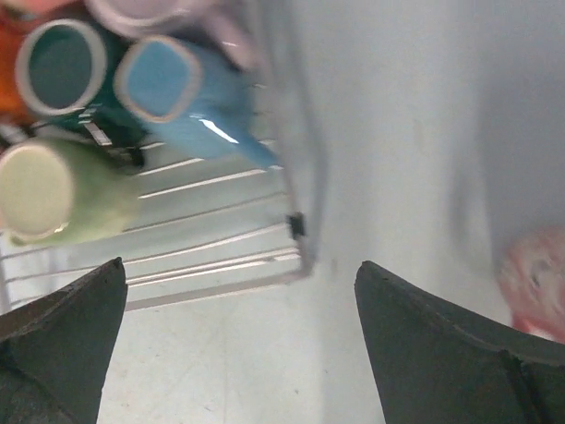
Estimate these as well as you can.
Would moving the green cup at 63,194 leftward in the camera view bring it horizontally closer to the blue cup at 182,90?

no

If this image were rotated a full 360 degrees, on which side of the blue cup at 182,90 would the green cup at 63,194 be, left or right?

left

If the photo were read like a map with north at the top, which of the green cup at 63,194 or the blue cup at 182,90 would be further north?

the blue cup

